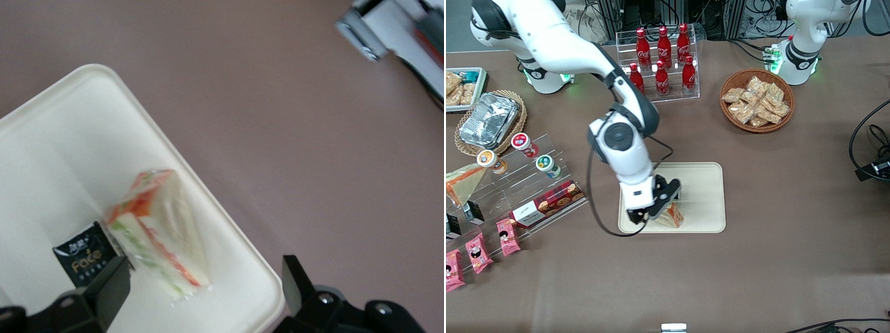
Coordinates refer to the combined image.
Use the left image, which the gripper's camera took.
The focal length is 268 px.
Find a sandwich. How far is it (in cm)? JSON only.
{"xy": [163, 229], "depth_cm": 25.2}
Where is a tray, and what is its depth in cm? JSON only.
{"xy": [62, 152], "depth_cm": 31.4}
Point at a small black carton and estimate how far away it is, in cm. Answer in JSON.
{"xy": [86, 252], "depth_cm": 27.9}
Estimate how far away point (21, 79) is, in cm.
32.1
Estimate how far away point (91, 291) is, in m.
0.106
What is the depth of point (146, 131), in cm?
32.7
